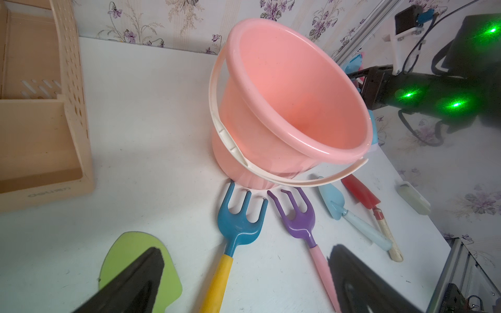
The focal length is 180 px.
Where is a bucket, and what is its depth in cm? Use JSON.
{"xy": [289, 96], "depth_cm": 33.5}
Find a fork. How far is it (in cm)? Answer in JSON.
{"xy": [300, 226], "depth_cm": 31.4}
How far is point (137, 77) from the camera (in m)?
0.333
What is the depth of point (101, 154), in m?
0.249
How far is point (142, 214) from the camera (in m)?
0.237
